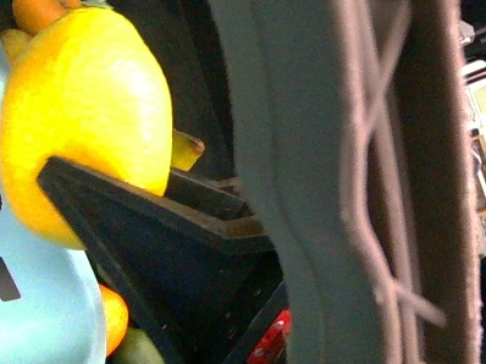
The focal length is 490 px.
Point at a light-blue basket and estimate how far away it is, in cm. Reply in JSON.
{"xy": [29, 345], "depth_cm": 22.7}
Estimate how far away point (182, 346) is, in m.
0.131
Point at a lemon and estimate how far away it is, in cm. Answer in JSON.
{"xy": [87, 97], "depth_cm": 13.5}
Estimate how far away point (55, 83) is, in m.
0.131
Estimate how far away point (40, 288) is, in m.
0.234
